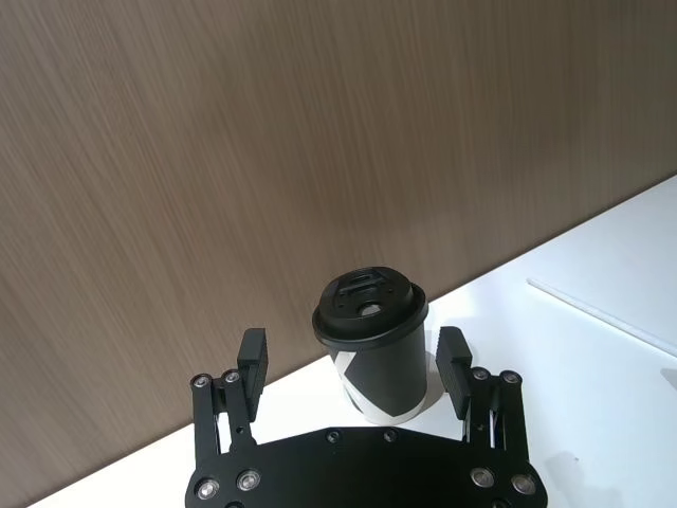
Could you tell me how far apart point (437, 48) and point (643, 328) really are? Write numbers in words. Thirty-two centimetres
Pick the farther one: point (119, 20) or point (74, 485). Point (74, 485)
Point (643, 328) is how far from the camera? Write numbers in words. Thirty-six centimetres
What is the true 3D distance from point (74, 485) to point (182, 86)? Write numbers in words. Thirty-six centimetres
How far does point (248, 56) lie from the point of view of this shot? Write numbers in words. Thirty-three centimetres
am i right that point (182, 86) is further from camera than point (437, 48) No
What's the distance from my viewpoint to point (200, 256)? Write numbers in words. Thirty-seven centimetres
